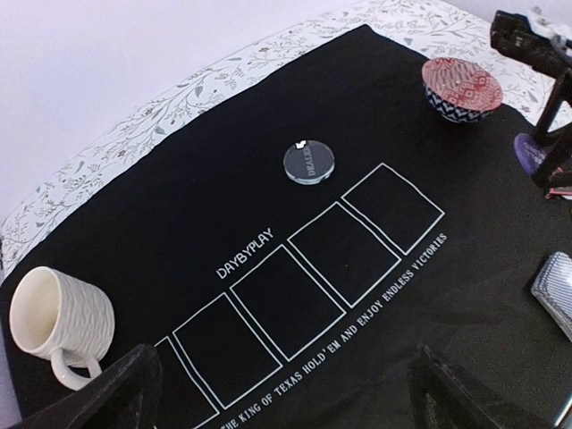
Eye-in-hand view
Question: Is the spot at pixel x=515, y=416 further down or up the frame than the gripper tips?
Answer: down

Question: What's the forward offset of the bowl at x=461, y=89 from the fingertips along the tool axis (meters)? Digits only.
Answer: 0.351

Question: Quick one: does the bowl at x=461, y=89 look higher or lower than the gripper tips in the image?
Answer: higher

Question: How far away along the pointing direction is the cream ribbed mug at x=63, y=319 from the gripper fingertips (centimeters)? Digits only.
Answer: 9.0

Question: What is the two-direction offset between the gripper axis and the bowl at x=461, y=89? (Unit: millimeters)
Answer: right 261, then up 87

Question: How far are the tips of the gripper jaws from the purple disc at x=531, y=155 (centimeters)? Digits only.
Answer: 24.8

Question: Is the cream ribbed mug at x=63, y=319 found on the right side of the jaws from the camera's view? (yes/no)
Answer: no

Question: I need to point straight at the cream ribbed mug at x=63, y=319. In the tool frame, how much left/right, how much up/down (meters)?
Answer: left 0.204, then down 0.097

